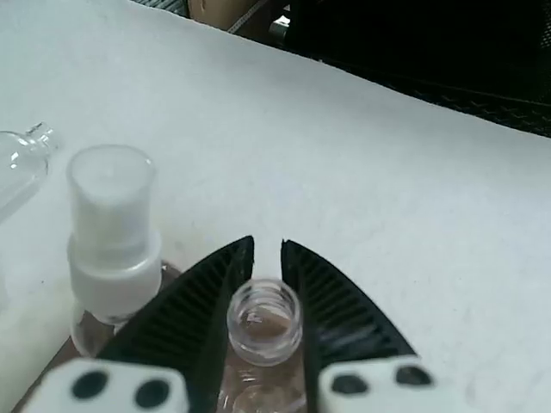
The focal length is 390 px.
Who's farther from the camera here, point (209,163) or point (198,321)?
Point (209,163) is the farther one.
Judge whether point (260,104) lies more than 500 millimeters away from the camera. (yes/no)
no
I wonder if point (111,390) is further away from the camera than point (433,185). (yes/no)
no
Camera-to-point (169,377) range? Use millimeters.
It's about 73 millimeters away.
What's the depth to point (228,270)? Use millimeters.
I'd estimate 115 millimeters.
